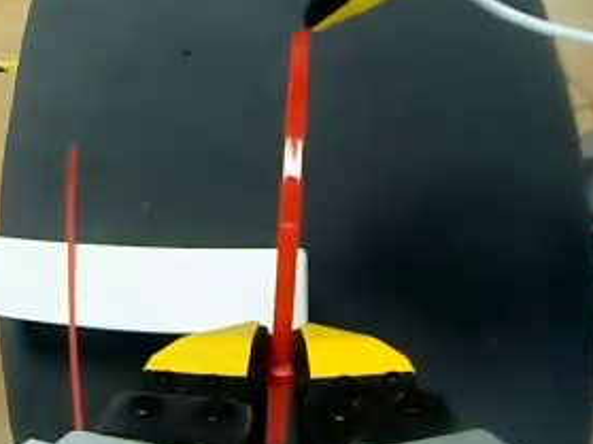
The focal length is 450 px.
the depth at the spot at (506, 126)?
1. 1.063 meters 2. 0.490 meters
2. 0.490 meters
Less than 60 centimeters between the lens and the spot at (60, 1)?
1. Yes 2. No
1. Yes
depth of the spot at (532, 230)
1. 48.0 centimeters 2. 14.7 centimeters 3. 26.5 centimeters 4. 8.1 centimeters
1. 48.0 centimeters
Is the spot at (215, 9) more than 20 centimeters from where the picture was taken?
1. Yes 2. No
1. Yes
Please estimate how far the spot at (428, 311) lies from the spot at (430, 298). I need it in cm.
1.4 centimeters
